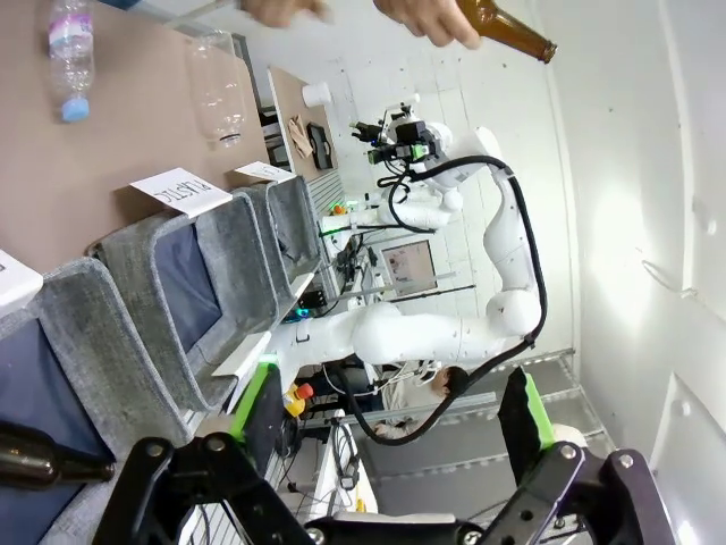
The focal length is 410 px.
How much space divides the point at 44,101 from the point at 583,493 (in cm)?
53.5

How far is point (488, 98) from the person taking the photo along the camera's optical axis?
312.2cm

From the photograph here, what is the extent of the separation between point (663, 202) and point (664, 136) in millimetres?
379

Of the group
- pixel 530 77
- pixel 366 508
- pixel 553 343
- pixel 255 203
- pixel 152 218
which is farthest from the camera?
pixel 553 343

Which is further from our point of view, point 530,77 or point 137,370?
point 530,77

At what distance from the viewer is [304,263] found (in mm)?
990

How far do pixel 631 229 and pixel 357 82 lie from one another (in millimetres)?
2429

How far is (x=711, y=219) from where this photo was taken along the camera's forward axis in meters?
1.443

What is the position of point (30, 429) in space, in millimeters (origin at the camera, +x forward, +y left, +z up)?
(236, 268, -121)

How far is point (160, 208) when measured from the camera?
0.539 meters

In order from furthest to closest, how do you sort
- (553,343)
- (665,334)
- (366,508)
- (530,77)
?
(553,343)
(530,77)
(665,334)
(366,508)

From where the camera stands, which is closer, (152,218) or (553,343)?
(152,218)

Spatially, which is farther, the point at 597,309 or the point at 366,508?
the point at 597,309

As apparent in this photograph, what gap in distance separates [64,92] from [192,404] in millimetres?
384

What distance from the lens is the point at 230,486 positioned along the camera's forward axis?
0.283ft

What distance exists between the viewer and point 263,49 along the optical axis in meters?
3.163

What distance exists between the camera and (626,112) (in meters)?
1.987

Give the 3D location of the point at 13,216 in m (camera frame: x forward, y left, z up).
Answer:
(0.286, 0.333, 0.059)

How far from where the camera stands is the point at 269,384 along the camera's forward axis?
12.9 centimetres

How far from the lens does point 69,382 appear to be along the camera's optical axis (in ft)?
1.065

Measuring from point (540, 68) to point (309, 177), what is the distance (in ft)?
7.853

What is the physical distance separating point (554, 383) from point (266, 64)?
13.205 ft

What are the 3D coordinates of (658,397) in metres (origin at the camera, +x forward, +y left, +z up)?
(2.162, -1.968, -0.794)
